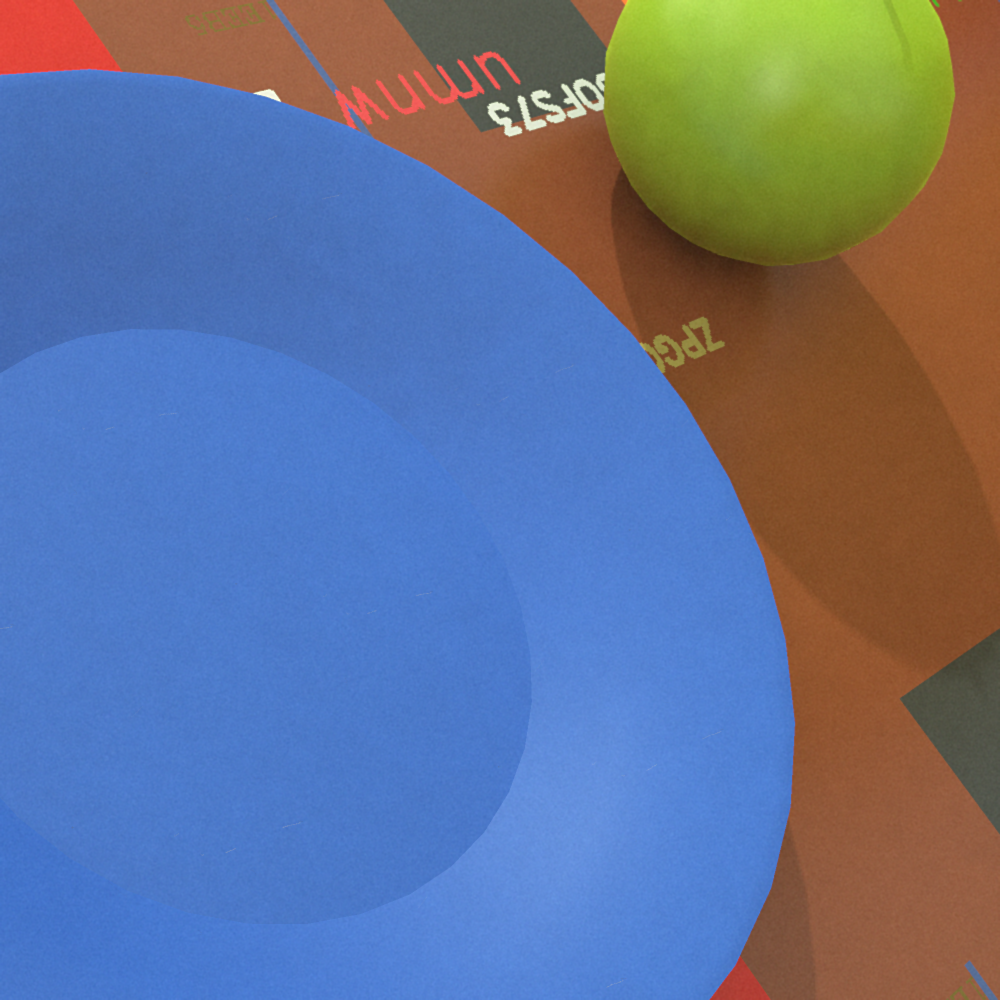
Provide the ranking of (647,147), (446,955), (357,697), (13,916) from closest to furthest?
(13,916)
(446,955)
(357,697)
(647,147)

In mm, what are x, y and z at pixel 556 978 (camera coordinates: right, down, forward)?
(9, 73, 304)

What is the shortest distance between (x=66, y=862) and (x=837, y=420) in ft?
0.68

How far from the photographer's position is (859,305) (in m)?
0.46

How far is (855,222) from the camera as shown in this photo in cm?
40.7

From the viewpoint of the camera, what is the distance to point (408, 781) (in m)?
0.32

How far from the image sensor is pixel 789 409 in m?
0.42

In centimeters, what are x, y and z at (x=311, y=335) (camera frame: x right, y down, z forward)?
(-3.4, -3.0, 36.1)

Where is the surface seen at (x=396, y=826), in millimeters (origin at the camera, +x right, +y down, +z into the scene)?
(-16, 52, 318)

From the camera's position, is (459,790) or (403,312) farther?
(403,312)

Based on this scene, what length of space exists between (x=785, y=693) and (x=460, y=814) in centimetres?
6.3

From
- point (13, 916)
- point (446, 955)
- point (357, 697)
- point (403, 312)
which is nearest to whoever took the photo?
point (13, 916)

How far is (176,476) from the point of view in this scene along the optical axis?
333mm

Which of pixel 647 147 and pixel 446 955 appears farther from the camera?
pixel 647 147

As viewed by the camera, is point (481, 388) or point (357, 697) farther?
point (481, 388)

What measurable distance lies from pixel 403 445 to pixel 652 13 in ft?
0.35

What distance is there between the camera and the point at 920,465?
0.44m

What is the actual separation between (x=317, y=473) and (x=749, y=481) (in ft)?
0.33

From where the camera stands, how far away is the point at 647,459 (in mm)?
368

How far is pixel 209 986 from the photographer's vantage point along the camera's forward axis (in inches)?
11.14

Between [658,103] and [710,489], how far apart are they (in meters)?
0.08

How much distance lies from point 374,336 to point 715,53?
9.0 cm

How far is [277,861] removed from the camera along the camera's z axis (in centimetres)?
30.5
